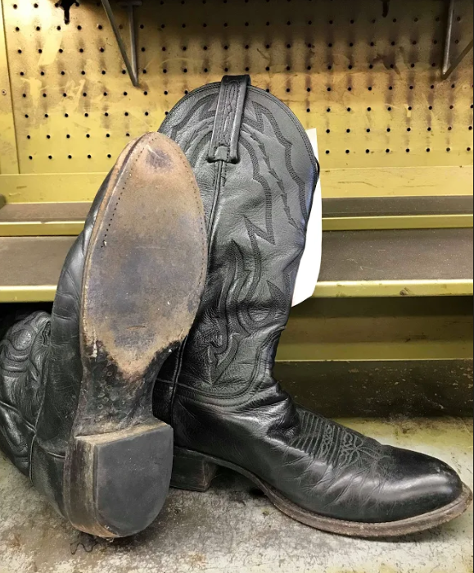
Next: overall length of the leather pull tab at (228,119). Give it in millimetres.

about 68 millimetres

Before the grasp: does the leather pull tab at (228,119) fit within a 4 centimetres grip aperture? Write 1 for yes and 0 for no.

1

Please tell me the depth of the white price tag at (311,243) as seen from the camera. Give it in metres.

about 0.599 metres

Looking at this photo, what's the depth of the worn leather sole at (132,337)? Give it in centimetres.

about 47.2 centimetres

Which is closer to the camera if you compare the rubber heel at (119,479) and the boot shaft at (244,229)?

the rubber heel

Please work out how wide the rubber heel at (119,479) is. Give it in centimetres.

about 7.7 centimetres

